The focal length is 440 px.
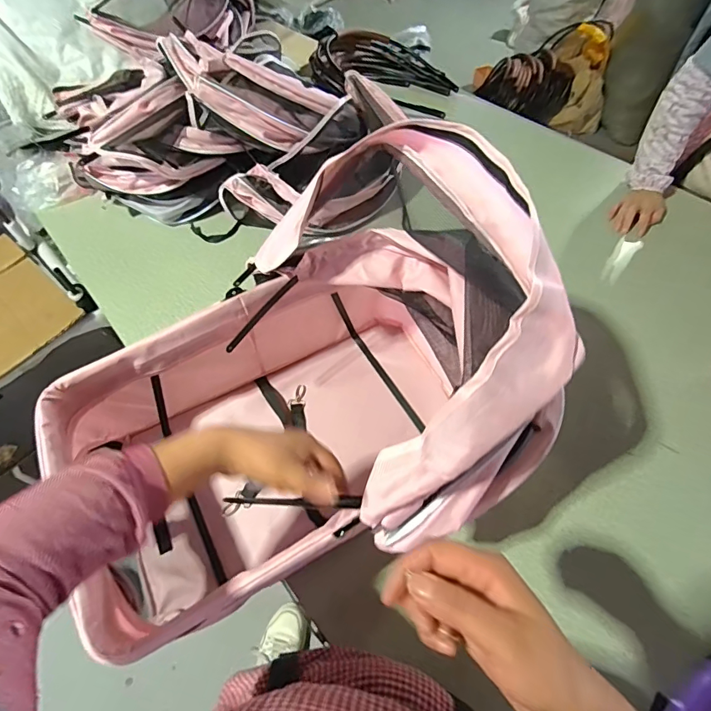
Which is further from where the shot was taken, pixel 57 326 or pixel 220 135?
pixel 57 326

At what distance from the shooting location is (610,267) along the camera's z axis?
3.075 ft

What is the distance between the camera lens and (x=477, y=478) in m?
0.429

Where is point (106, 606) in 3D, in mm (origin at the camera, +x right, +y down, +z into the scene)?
(-251, 252, 443)

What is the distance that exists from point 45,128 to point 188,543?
3.770ft

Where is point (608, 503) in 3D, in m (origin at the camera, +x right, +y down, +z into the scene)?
(0.373, 0.218, 0.681)

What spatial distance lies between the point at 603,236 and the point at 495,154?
2.429 feet

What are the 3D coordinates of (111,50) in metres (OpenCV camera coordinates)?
(-0.693, -0.866, 1.162)

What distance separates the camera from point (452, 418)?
0.365m

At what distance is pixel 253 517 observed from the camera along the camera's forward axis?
2.172ft

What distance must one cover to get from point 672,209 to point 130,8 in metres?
1.552

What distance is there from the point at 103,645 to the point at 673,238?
1.304 meters

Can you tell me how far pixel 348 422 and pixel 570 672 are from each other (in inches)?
19.44

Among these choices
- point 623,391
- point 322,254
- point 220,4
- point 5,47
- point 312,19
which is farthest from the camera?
point 312,19

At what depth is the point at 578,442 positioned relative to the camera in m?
0.728

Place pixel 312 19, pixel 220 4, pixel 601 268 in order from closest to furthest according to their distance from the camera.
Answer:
pixel 601 268, pixel 220 4, pixel 312 19

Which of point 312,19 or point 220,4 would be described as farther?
point 312,19

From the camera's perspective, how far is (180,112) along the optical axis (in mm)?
900

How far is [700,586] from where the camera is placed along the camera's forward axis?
0.631 meters

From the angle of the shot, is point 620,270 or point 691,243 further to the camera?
point 691,243

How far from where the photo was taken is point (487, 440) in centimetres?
35.8

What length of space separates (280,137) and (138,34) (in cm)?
64.5

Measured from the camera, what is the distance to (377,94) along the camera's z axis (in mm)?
1053
